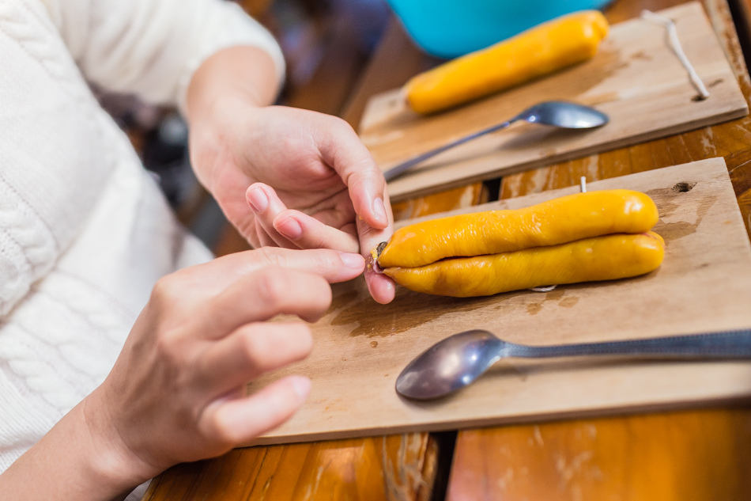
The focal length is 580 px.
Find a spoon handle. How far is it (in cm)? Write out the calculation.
Location: (442, 149)
Edges: (383, 175), (518, 118)
Size in pixels = √((518 - 383)² + (175 - 118)²) = 147 px
Actual size ≈ 9.9 cm
Distance from the camera = focal length × actual size / size in pixels = 580 × 9.9 / 147 = 39.1 cm
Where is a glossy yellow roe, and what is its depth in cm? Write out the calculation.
Location: (537, 267)
Edges: (386, 274), (663, 250)
Size in pixels = √((663 - 386)² + (274 - 250)²) = 278 px
Actual size ≈ 13.0 cm
Distance from the camera = focal length × actual size / size in pixels = 580 × 13.0 / 278 = 27.1 cm
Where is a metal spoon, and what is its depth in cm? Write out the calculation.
Location: (529, 115)
Edges: (383, 173), (606, 115)
Size in pixels = √((606 - 383)² + (173 - 115)²) = 230 px
Actual size ≈ 14.1 cm
Distance from the camera = focal length × actual size / size in pixels = 580 × 14.1 / 230 = 35.6 cm
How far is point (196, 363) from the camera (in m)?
0.224
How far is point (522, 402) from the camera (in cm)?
22.8
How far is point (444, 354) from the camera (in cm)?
24.1
